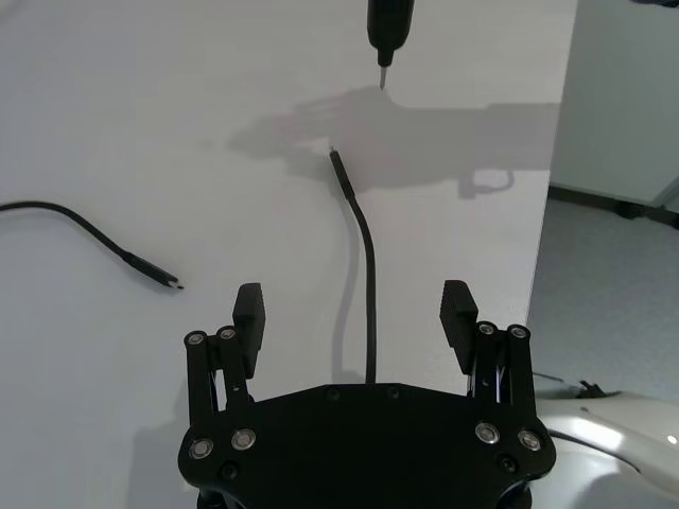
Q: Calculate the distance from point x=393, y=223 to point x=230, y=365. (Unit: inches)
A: 6.2 in
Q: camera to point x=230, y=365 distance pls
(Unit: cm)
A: 13.9 cm
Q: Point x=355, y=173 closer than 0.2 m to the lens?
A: No
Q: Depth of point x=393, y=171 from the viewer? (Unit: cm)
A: 29.1 cm
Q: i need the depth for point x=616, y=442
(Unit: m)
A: 0.650 m
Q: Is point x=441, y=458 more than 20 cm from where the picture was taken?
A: No
